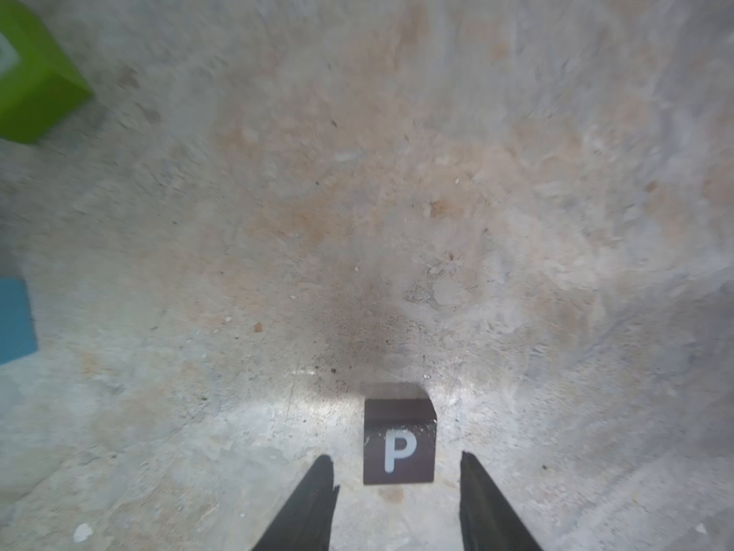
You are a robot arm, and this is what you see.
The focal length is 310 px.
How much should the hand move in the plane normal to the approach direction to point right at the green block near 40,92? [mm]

113 millimeters to the left, then 96 millimeters up

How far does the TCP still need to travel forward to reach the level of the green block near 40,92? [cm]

5.1 centimeters

